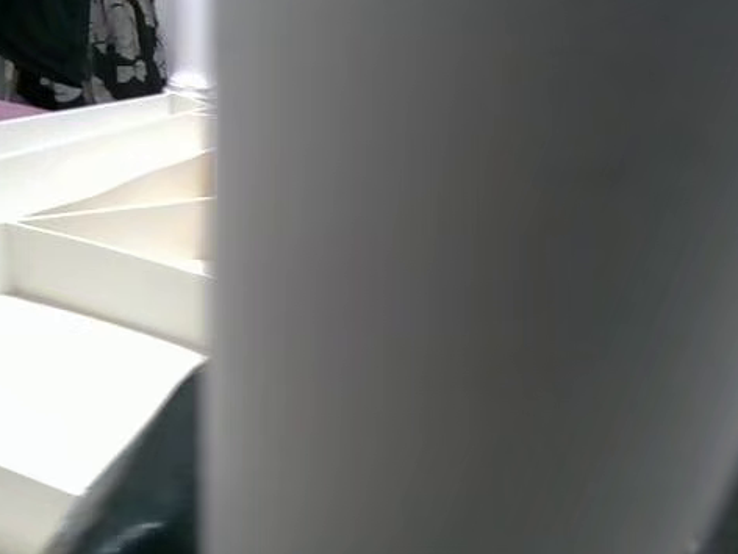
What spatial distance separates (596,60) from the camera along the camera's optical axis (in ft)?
0.16

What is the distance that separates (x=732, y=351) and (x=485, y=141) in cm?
3.0

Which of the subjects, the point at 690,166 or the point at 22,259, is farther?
the point at 22,259

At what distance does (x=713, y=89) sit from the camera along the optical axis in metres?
0.05

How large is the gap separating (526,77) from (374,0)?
0.01 m

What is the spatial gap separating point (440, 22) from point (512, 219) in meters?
0.02

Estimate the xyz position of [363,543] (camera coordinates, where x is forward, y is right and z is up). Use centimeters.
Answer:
(6.2, -0.1, -2.7)

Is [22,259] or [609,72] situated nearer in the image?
[609,72]

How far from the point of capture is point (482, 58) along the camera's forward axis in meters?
0.05

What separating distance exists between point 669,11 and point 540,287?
0.02 metres

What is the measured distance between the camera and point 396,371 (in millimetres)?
56

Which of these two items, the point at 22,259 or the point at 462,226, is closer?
the point at 462,226

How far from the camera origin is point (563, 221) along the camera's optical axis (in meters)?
0.05

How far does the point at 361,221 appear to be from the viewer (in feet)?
0.17

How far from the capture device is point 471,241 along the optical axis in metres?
0.05

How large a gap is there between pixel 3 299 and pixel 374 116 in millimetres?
285

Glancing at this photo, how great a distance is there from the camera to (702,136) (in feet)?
0.16

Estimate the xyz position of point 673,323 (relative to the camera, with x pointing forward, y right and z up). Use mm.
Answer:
(53, 26, -4)

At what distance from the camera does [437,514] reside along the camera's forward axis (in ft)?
0.20

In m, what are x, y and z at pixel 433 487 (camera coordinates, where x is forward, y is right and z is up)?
(0.059, 0.006, -0.020)
